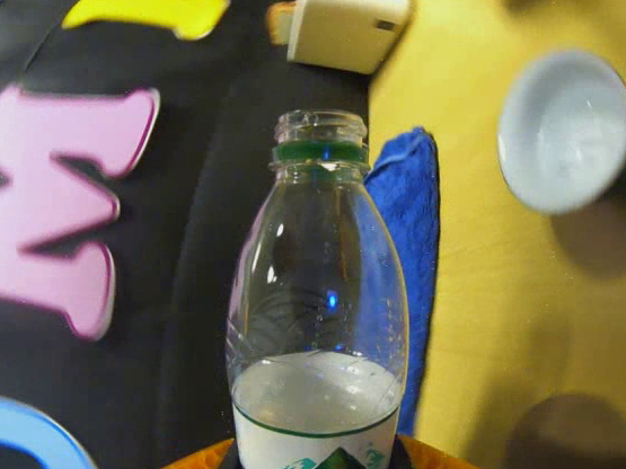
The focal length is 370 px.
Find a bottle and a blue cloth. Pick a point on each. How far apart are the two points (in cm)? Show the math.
Bottle: at (317, 343), depth ≈ 9.7 cm
Blue cloth: at (402, 182), depth ≈ 38.0 cm
Gap across the image ≈ 16.7 cm
Depth gap = 38.0 - 9.7 = 28.3 cm
Straight-line distance = √(gap across the image² + depth gap²) = √(16.7² + 28.3²) = 32.9 cm
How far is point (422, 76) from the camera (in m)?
0.38
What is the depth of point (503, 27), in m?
0.21
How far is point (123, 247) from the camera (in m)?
0.40
